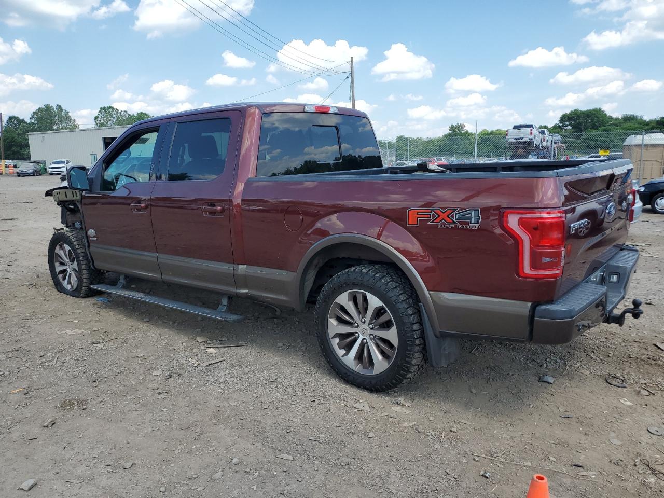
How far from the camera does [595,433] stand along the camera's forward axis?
9.65 ft

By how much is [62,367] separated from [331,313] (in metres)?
2.18

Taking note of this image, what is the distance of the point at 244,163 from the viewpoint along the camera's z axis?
402cm

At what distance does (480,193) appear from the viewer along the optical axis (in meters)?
2.81

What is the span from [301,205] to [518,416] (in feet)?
6.50

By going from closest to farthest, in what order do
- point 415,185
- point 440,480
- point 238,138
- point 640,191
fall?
point 440,480, point 415,185, point 238,138, point 640,191

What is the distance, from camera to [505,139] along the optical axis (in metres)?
20.0

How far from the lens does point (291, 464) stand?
2.72 metres

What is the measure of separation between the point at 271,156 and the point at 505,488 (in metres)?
2.86

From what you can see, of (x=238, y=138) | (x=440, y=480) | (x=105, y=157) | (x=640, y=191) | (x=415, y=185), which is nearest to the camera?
(x=440, y=480)

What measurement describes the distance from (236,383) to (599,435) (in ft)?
7.69

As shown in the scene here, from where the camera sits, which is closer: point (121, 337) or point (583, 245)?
point (583, 245)

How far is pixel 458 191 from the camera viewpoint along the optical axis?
2895 mm

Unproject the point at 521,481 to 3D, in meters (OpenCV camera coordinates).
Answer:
(0.94, 1.15, 2.54)

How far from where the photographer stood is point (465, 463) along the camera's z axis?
2707 millimetres

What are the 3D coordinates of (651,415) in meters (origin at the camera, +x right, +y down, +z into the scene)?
(1.95, 1.01, 3.12)

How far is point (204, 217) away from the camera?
420 cm

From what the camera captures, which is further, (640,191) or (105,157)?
(640,191)

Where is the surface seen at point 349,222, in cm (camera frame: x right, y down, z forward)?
(12, -17, 339)

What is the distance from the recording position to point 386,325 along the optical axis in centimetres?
336

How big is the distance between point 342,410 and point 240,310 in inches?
88.9

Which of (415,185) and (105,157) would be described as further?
(105,157)

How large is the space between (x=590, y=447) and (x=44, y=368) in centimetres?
382
